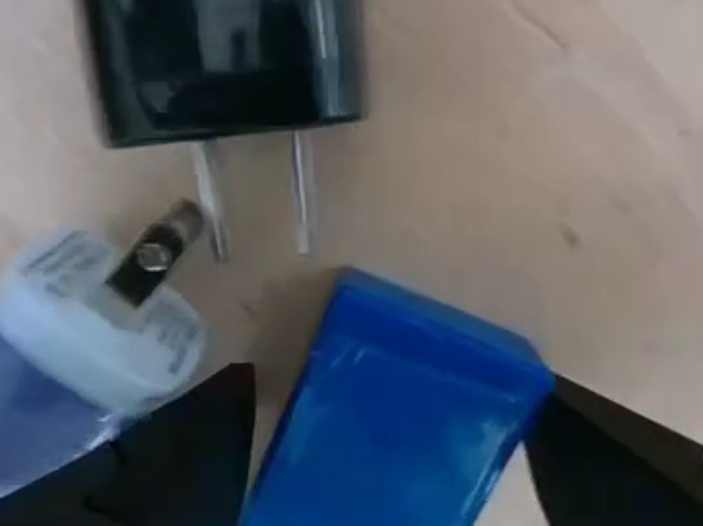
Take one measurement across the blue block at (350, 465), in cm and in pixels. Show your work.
Actual span ≈ 3.3 cm
Endpoints: (277, 436), (477, 516)
Span in pixels = √((477 - 277)² + (516 - 436)²) = 215 px
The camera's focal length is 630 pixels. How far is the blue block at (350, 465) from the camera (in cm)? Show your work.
Distance = focal length · actual span / span in pixels = 630 · 3.3 / 215 = 9.7 cm
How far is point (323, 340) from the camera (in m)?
0.10
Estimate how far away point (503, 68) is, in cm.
9.8
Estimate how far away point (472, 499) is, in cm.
9.6
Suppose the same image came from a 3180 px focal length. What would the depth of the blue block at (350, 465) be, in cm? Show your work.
Distance = focal length · actual span / span in pixels = 3180 · 3.3 / 215 = 48.8 cm
